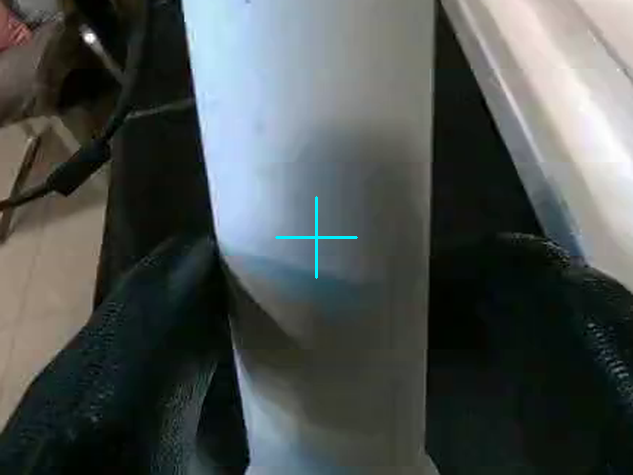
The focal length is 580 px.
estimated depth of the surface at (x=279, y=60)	8 centimetres
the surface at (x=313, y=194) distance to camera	8 centimetres
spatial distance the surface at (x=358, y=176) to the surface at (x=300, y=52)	2 centimetres
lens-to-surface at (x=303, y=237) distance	9 centimetres
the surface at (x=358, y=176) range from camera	8 centimetres
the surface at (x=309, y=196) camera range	8 centimetres
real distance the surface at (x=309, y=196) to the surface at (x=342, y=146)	1 centimetre
